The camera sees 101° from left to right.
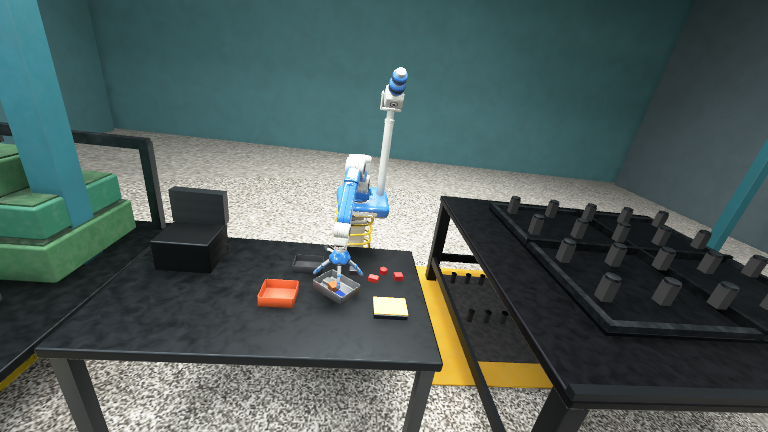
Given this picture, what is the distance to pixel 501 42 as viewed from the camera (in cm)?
696.1

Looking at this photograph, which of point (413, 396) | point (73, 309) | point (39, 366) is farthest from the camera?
point (39, 366)

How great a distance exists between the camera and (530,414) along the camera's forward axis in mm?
2057

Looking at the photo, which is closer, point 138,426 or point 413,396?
point 413,396

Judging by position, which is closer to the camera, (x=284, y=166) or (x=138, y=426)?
(x=138, y=426)

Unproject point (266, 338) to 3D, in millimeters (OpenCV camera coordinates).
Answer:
(-477, 498, 1301)

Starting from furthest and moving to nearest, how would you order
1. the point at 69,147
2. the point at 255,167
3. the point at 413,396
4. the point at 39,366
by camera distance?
the point at 255,167
the point at 39,366
the point at 69,147
the point at 413,396

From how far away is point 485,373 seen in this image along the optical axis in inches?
89.84

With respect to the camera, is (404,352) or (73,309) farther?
(73,309)

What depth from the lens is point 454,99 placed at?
24.235ft

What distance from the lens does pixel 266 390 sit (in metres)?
1.978

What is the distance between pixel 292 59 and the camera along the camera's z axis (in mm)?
6832

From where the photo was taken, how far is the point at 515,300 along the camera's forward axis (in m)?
1.627

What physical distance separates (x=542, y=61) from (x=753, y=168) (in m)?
4.273

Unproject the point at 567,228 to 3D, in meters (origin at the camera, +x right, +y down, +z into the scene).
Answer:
(1.456, 0.099, 2.541)

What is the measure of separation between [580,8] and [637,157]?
12.096ft

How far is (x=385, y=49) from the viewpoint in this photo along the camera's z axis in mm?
6870

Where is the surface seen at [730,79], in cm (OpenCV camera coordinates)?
(641.4, -252.7, 593.0)

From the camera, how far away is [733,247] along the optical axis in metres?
5.260

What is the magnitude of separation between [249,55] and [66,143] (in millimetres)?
5957

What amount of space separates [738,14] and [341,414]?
30.378 feet

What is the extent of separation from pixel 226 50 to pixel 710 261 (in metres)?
8.018

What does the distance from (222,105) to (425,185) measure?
4.856 meters
